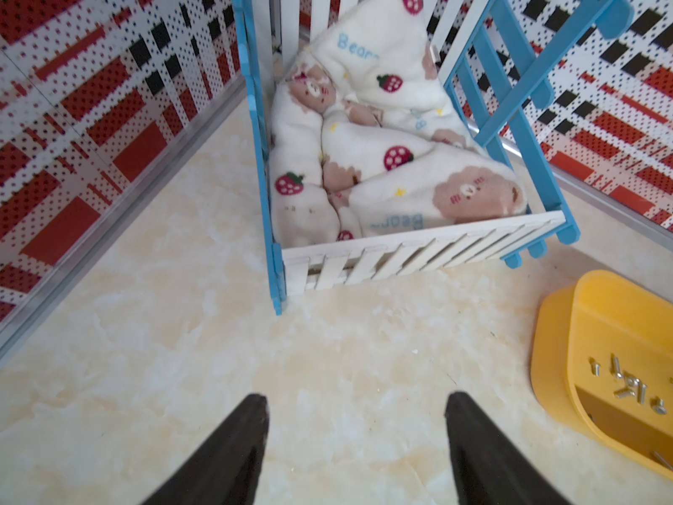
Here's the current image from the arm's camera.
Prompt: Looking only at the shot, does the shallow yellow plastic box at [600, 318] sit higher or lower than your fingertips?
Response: higher

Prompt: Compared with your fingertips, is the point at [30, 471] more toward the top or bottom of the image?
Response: bottom

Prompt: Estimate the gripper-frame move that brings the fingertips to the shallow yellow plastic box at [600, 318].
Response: right 31.3 centimeters, down 14.8 centimeters, forward 22.1 centimeters

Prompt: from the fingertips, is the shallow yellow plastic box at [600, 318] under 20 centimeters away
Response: no

